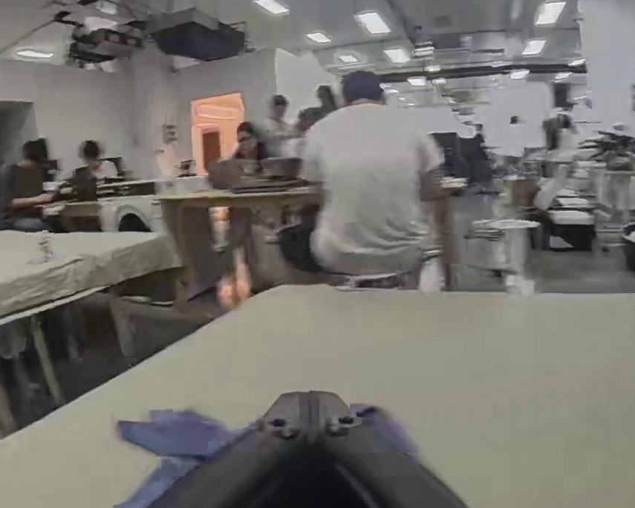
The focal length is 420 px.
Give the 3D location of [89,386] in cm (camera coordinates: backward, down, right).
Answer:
(-158.2, 58.6, -96.5)

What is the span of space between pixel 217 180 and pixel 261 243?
585 millimetres

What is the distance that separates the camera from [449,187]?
1875 mm

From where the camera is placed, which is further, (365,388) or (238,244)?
(238,244)

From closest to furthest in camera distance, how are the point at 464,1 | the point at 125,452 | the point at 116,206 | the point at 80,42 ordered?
the point at 125,452
the point at 116,206
the point at 80,42
the point at 464,1

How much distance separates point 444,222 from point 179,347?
1.43 metres

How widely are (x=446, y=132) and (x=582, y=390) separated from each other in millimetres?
7767

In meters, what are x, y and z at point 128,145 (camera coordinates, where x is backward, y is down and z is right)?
(-7.248, -2.008, -3.589)

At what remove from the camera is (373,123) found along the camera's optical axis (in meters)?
1.52

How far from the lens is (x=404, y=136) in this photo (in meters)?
1.50

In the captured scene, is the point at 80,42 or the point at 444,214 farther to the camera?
the point at 80,42

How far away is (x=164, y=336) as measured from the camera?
7.094ft

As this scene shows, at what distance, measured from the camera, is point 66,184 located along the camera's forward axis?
2874 mm

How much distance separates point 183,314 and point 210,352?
4.499 ft

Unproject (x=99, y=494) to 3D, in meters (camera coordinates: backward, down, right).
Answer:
(-0.458, 0.329, -0.286)

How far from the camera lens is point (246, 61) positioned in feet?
23.00

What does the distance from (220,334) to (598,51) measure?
623.2cm

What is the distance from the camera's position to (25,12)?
17.878 ft

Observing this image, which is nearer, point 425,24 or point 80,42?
point 80,42

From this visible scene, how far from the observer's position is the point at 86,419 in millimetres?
634

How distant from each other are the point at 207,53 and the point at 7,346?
6919mm

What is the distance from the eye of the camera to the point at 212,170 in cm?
274.2

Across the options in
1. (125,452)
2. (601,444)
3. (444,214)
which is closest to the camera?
(601,444)
